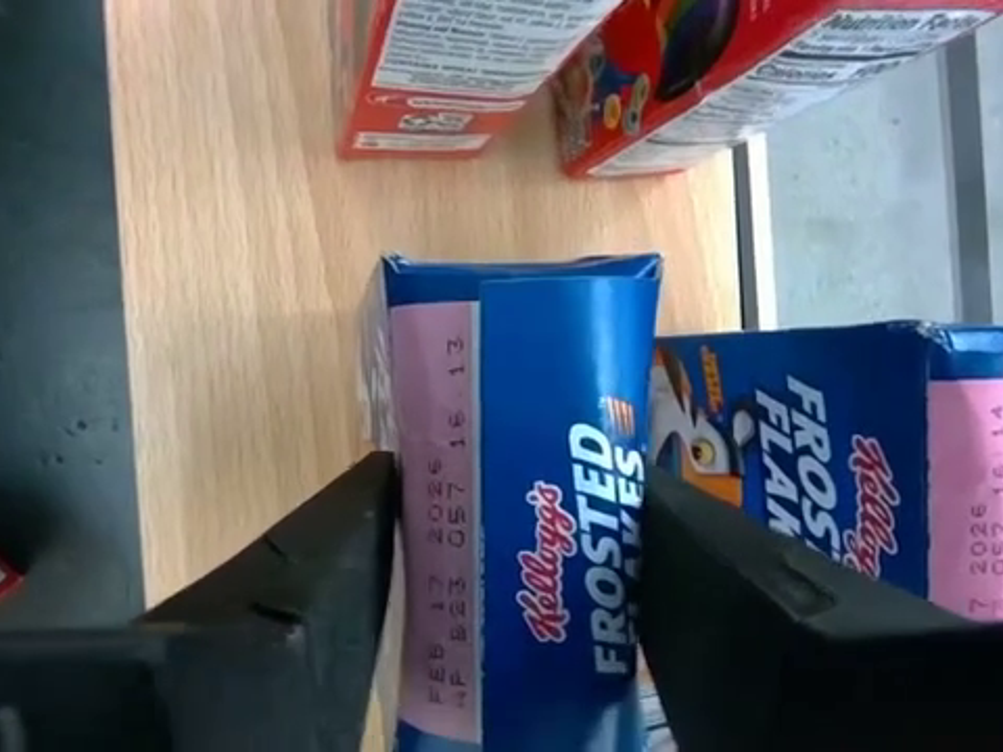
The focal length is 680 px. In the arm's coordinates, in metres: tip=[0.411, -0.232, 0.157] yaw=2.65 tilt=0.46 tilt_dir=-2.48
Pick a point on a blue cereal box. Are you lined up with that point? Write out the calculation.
Blue cereal box: pixel (508, 345)
Where the gripper would land: (518, 488)
Offset right in the image ≈ -0.010 m
Offset up in the image ≈ 0.020 m
Image right, in the arm's axes = (cos(yaw), sin(yaw)) = (cos(2.65), sin(2.65)) = (-0.882, 0.472)
Image up, in the arm's axes = (-sin(yaw), cos(yaw)) = (-0.472, -0.882)
Move = offset right * image right + offset up * image up = -0.010 * (-0.882, 0.472) + 0.020 * (-0.472, -0.882) = (-0.001, -0.022) m
Goal = tip + move = (0.411, -0.232) + (-0.001, -0.022) = (0.410, -0.254) m
Length of the move = sqrt((-0.001)^2 + (-0.022)^2) = 0.022 m
Lined up (within 0.02 m)? 0.022 >= 0.02, so no
